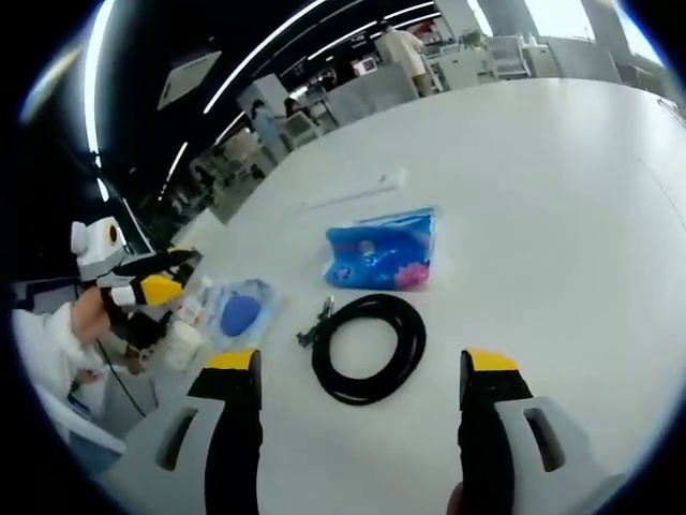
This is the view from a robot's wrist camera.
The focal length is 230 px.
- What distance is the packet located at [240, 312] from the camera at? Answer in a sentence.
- From the look of it, the packet located at [240, 312] is 0.323 meters from the camera.
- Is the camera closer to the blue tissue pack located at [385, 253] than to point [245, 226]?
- Yes
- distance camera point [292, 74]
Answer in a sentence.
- Point [292, 74] appears at a camera distance of 2.661 meters.
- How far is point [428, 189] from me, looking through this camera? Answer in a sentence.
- The camera's distance to point [428, 189] comes out to 0.307 meters.
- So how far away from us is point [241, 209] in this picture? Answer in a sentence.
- From the viewpoint of this photo, point [241, 209] is 0.843 meters away.
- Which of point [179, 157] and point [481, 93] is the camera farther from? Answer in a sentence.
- Of point [179, 157] and point [481, 93], the more remote from the camera is point [179, 157].
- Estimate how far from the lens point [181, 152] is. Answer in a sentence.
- From the look of it, point [181, 152] is 3.630 meters from the camera.
